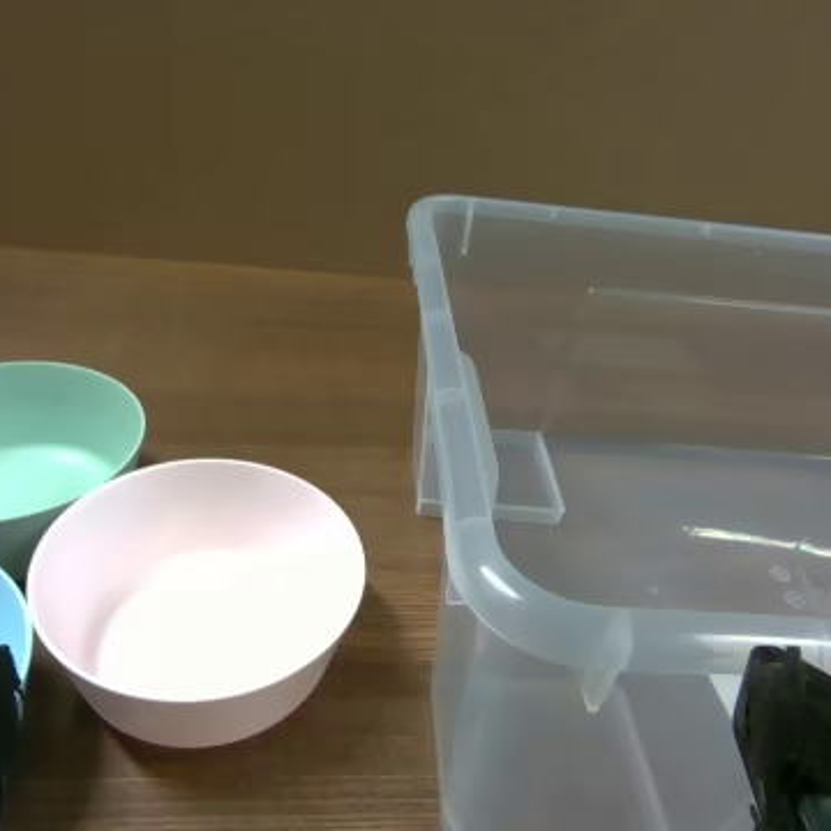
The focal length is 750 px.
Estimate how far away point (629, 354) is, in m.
0.41
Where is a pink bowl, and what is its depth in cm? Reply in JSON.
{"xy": [199, 566], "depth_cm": 32.2}
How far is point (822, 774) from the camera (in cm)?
7.8
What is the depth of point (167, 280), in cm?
56.8
